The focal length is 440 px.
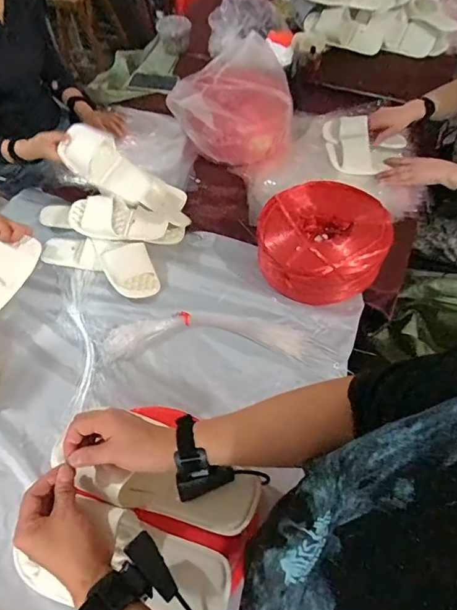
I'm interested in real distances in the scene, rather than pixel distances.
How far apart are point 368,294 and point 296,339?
8.98 inches

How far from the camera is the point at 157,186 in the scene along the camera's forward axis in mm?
1151

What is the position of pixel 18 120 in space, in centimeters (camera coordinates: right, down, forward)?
(-62.1, -54.6, 132.9)

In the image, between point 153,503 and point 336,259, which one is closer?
point 153,503

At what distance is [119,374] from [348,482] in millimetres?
678

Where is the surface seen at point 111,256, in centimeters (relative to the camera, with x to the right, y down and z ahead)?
(-27.4, -11.2, 103.7)

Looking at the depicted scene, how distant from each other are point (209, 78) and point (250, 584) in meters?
1.165

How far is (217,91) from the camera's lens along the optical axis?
1.178 m

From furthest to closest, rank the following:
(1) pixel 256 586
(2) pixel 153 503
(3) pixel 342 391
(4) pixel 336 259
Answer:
(4) pixel 336 259 > (2) pixel 153 503 > (3) pixel 342 391 > (1) pixel 256 586

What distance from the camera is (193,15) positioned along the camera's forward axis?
2.158 metres

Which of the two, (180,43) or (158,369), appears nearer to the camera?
(158,369)

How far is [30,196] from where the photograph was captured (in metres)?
1.214

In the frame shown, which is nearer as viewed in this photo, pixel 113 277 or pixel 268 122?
pixel 113 277

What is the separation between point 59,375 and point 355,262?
659 millimetres

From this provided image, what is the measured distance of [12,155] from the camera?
110.4 centimetres

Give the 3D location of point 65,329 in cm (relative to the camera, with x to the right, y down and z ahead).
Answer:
(-36.4, 5.6, 98.5)

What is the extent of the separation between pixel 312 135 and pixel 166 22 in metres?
0.814

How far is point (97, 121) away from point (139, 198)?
0.534m

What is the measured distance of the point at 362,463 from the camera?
0.317 m

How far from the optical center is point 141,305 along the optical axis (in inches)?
39.83

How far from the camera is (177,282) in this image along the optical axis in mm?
1048

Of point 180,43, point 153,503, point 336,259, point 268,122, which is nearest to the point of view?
point 153,503

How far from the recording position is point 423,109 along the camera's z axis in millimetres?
1161
